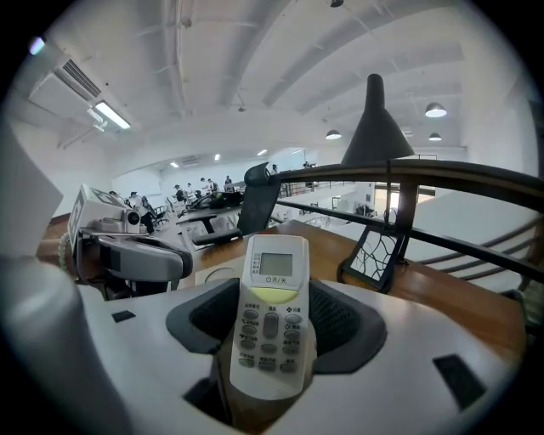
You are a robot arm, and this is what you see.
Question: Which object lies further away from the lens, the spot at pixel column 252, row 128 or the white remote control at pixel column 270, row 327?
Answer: spot at pixel column 252, row 128

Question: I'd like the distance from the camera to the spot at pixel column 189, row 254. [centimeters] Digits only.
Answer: 10.6

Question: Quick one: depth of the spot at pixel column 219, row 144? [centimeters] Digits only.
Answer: 341.3

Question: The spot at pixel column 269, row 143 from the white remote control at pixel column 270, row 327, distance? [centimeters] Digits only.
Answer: 459.4

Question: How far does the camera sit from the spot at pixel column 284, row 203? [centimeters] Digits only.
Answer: 100.4

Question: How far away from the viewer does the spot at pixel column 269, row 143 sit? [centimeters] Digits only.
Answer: 391.1

